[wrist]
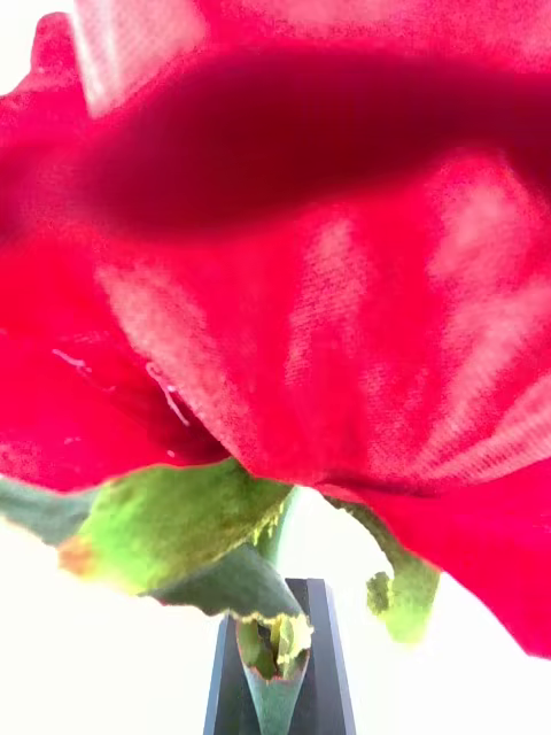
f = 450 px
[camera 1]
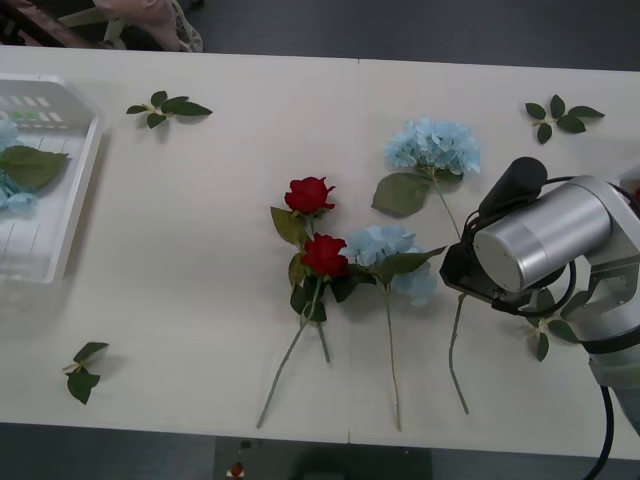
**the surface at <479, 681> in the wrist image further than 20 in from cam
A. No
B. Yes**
A

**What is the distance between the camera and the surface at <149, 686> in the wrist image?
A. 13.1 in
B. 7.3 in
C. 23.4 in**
B

